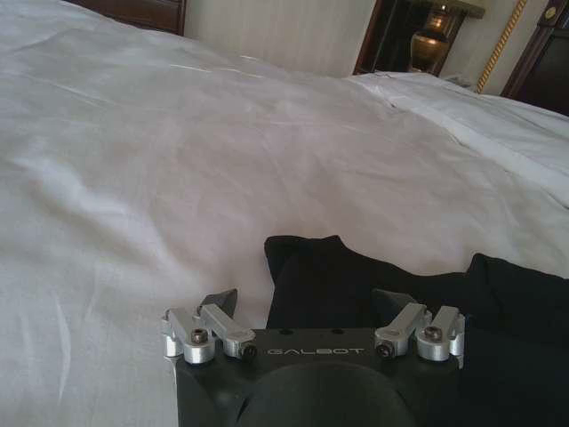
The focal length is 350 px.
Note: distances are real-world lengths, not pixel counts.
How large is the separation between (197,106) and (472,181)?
0.432 meters

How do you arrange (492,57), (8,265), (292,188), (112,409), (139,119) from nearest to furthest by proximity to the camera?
(112,409) → (8,265) → (292,188) → (139,119) → (492,57)

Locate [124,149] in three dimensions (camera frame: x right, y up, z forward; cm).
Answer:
(-14.9, 6.3, 31.9)

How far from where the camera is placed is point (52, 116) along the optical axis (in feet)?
1.105

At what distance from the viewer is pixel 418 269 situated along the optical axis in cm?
29.3

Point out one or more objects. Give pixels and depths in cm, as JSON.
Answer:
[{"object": "black fabric", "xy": [400, 275], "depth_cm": 27.4}]

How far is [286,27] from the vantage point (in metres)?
2.963

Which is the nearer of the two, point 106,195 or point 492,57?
point 106,195

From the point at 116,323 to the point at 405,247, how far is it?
0.238m

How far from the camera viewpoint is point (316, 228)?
295 mm

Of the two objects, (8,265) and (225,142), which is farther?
(225,142)

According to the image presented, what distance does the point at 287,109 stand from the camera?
59.2 centimetres

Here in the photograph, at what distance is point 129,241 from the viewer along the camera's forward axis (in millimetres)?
221

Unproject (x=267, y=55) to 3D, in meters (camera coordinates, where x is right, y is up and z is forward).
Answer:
(-0.167, 1.413, 3.027)

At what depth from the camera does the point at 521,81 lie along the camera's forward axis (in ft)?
5.463

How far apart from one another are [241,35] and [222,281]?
313.2 cm

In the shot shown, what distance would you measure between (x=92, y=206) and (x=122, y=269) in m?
0.063

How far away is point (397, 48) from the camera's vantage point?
3.080 metres
